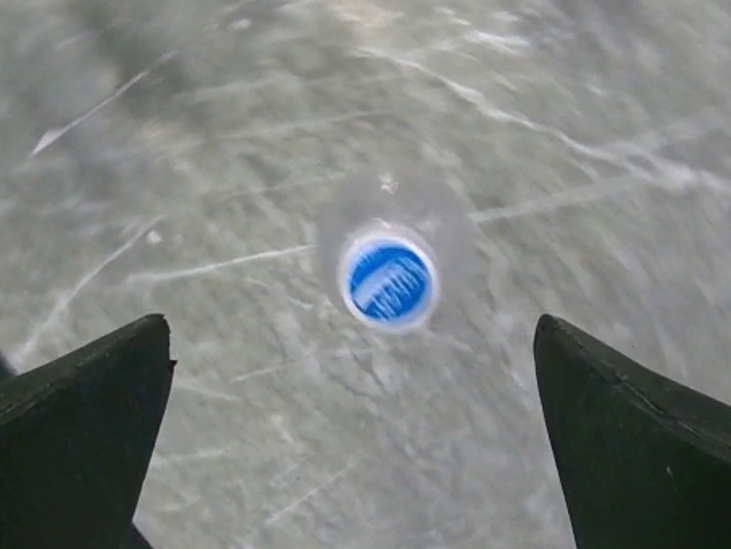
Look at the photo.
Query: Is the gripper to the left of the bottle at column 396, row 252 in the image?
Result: Yes
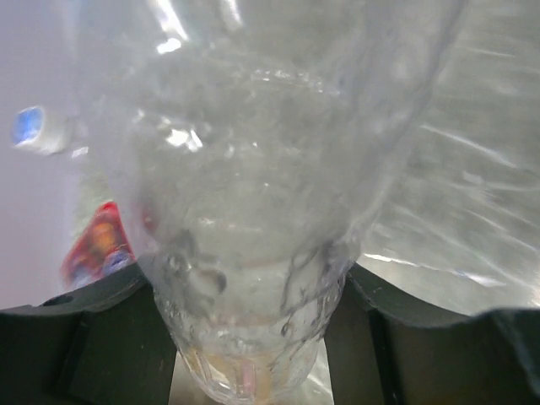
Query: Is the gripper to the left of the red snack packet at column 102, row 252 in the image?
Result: No
